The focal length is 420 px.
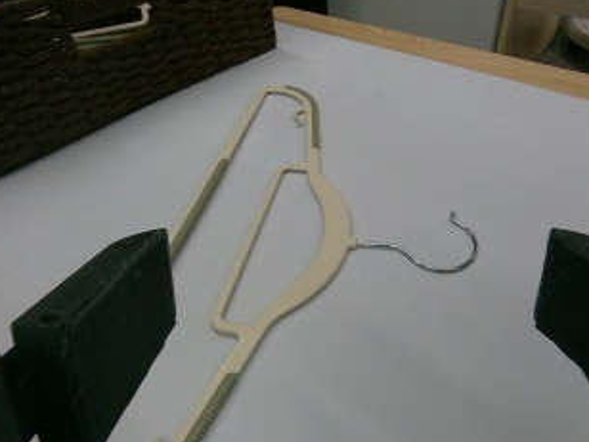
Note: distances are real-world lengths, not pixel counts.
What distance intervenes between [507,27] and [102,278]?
157.6 cm

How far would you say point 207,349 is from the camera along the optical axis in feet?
0.762

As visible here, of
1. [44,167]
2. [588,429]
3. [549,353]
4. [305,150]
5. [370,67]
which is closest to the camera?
[588,429]

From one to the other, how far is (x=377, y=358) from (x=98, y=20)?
384 mm

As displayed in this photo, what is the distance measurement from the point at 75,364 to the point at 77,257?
0.263 metres

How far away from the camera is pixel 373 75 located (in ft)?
1.440

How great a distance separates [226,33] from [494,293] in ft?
1.274

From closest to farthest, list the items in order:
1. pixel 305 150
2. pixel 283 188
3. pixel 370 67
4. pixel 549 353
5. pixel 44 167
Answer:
pixel 549 353
pixel 283 188
pixel 305 150
pixel 44 167
pixel 370 67

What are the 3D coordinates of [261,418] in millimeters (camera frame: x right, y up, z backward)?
(-16, -95, -202)

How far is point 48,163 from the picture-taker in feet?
1.276

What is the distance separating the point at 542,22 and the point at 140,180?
1.733 meters

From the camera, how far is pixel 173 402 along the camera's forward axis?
0.213 meters

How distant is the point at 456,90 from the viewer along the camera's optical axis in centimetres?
39.5

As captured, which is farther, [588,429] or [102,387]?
[588,429]

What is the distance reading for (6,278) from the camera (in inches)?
11.50

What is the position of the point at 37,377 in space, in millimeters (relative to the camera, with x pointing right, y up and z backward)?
(-38, -23, -63)

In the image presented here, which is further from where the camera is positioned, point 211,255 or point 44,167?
point 44,167

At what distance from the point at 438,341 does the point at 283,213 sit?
0.139 metres

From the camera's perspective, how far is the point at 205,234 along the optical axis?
0.297 metres

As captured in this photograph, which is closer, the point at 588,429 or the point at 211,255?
the point at 588,429

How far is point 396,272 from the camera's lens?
0.252m

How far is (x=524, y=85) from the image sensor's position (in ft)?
1.269

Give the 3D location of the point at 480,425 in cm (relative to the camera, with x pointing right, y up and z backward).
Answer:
(8.5, -9.3, -18.4)
